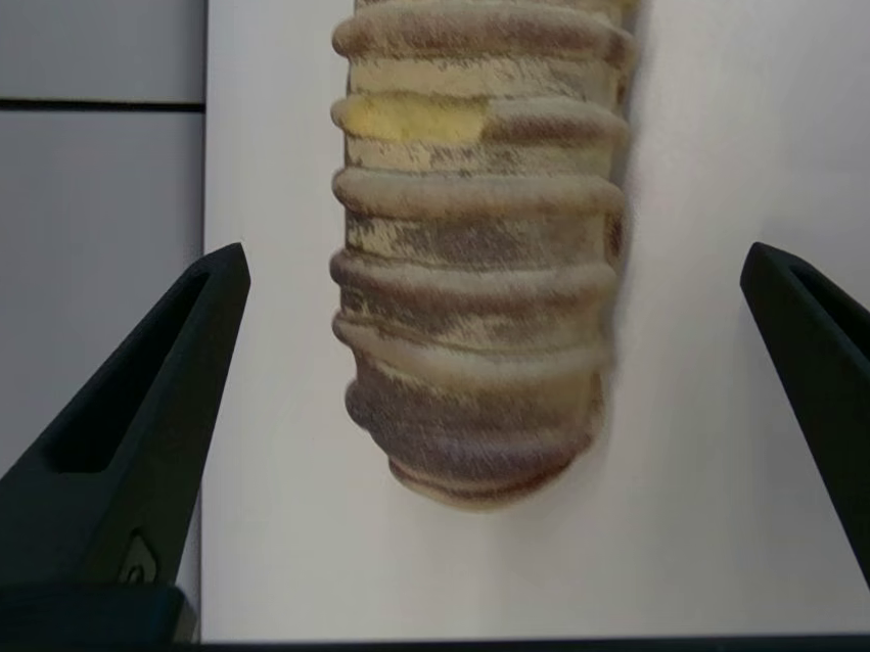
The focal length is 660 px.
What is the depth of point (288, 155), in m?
0.204
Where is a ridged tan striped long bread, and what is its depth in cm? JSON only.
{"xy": [488, 47], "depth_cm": 12.4}
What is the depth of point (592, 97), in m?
0.133
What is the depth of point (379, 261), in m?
0.147
